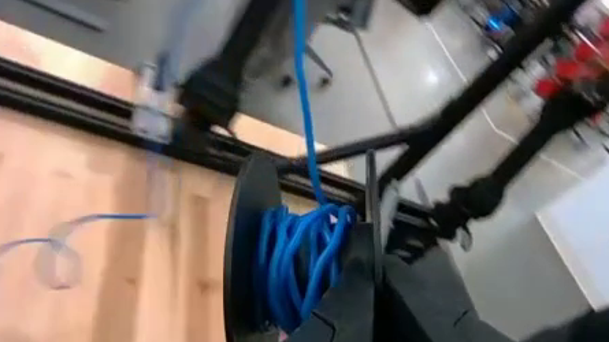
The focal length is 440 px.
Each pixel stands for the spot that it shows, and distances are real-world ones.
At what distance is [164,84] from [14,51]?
207mm

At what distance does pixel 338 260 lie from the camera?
4.24 inches

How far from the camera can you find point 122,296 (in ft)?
1.68

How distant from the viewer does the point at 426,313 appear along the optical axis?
70mm

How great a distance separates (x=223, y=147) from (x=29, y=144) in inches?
10.75

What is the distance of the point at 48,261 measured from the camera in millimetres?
497

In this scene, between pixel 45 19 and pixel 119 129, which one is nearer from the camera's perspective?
pixel 119 129

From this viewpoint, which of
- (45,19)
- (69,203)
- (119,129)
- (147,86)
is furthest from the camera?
(45,19)

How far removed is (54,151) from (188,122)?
0.19 meters

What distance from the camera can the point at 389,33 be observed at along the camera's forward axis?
4.37m

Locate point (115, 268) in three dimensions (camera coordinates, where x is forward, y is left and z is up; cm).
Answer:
(53.3, 22.2, -11.6)

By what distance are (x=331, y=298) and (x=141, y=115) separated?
2.203 ft

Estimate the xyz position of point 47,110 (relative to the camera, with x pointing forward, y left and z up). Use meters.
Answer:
(0.619, 0.342, 0.080)

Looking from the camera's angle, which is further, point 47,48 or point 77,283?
point 47,48

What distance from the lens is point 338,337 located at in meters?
0.06

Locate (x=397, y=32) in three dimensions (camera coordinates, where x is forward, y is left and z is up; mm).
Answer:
(4422, -930, 1372)

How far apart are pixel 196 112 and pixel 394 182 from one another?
0.37m

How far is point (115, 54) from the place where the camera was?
197.8 cm

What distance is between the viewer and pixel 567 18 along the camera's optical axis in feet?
2.02

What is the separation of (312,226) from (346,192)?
75.7 cm

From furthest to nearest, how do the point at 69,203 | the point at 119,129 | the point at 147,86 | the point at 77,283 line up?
1. the point at 147,86
2. the point at 119,129
3. the point at 69,203
4. the point at 77,283

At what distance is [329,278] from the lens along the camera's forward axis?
10.6 cm

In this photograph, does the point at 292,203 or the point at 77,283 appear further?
the point at 292,203
